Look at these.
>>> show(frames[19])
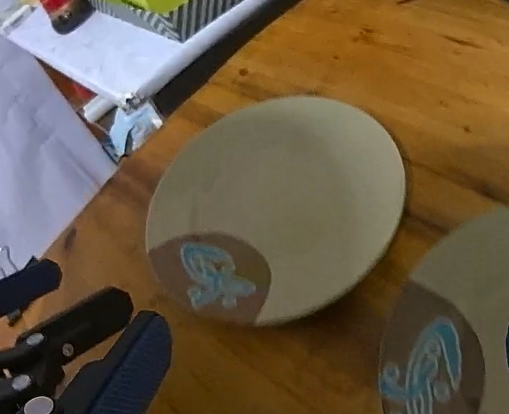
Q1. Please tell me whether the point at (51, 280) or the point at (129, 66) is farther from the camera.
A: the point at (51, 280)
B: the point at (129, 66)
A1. B

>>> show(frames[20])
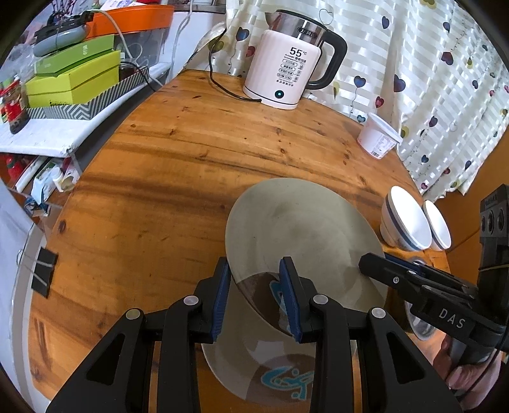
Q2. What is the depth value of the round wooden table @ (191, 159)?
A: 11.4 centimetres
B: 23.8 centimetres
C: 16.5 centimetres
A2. B

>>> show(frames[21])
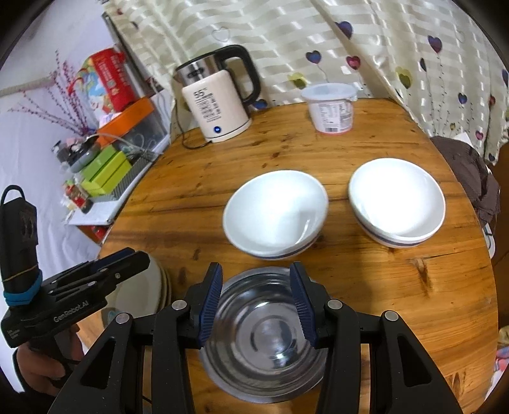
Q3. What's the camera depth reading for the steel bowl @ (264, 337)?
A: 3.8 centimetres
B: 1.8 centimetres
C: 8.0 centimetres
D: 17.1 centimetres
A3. D

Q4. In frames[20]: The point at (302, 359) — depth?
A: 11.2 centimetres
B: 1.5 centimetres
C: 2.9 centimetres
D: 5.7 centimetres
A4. A

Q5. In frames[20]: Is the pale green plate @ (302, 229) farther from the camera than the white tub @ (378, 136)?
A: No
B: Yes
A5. A

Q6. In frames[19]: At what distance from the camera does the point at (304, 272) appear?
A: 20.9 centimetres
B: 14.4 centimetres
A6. A

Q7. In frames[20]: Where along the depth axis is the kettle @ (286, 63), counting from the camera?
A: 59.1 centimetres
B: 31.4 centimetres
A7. B

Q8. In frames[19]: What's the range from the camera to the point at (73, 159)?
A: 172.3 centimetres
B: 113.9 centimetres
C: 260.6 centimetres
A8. B

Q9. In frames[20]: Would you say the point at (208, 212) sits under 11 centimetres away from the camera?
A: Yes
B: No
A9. B

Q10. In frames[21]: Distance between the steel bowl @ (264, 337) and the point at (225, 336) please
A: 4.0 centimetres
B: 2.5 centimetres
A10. A

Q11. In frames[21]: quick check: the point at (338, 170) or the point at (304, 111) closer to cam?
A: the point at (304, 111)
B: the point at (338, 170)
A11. B

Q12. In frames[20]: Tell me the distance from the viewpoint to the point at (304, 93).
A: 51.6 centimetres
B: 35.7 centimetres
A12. A

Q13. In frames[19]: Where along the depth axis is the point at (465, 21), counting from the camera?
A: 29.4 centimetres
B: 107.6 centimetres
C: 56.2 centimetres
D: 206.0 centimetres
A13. A

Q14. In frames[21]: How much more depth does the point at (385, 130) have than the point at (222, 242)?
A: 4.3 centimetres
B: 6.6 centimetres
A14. A

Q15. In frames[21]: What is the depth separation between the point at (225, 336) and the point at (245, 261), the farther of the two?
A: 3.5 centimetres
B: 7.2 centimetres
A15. B

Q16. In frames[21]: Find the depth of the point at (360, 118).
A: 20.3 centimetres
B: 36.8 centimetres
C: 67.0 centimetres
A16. B

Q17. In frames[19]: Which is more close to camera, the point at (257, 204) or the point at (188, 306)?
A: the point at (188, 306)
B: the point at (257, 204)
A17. A

